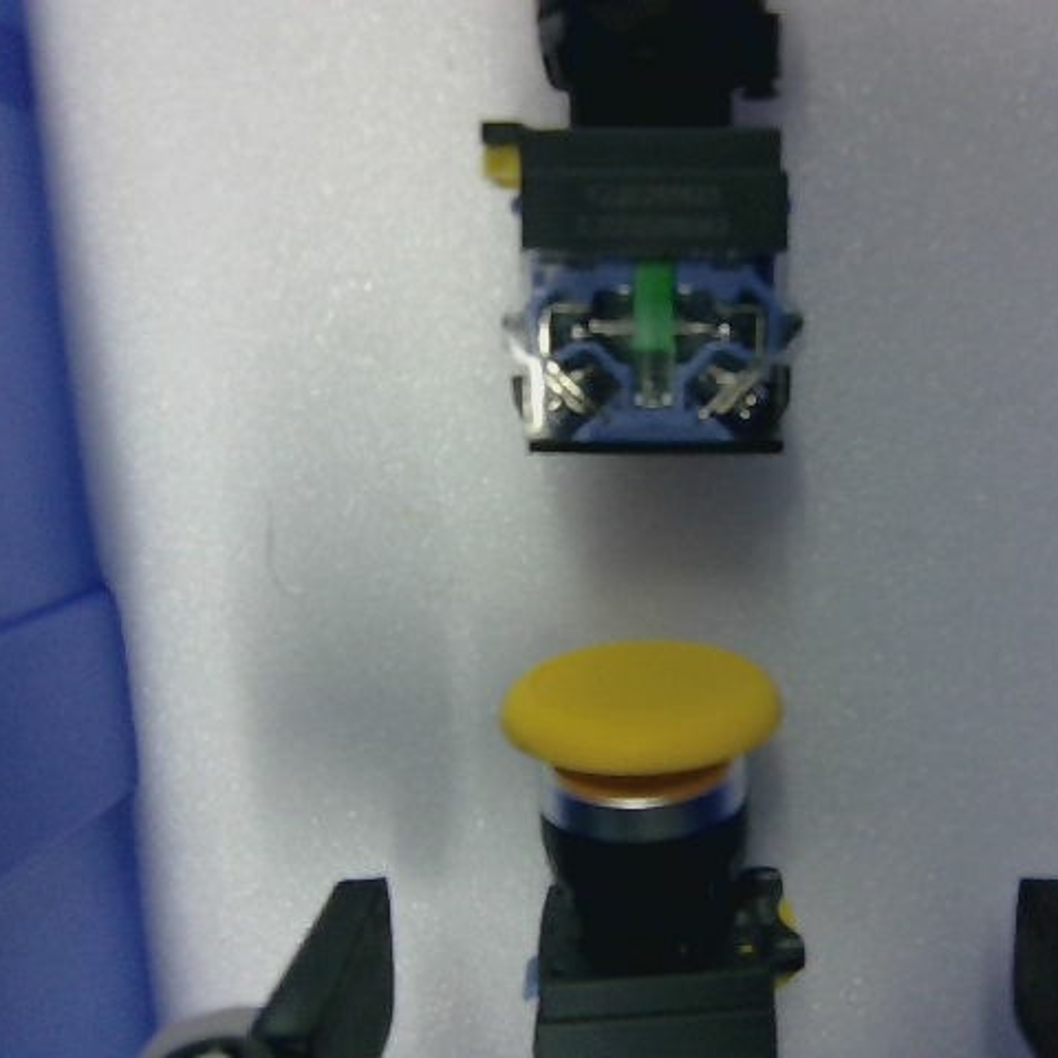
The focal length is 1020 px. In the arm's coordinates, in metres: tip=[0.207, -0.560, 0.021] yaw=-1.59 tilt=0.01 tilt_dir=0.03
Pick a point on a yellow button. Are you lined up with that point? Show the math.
Yellow button: pixel (616, 706)
Going straight down, the gripper lands at: (713, 899)
Gap right in the image ≈ -0.014 m
Gap up in the image ≈ 0.037 m
Image right, in the arm's axes = (cos(yaw), sin(yaw)) = (cos(-1.59), sin(-1.59)) = (-0.019, -1.000)
Image up, in the arm's axes = (-sin(yaw), cos(yaw)) = (1.000, -0.019)
Move = gap right × image right + gap up × image up = -0.014 × (-0.019, -1.000) + 0.037 × (1.000, -0.019) = (0.037, 0.013) m
Goal = tip + move = (0.207, -0.560) + (0.037, 0.013) = (0.244, -0.547) m
Distance to move = √(0.037² + 0.013²) = 0.039 m
Lined up (within 0.02 m)? 0.039 ≥ 0.02, so no
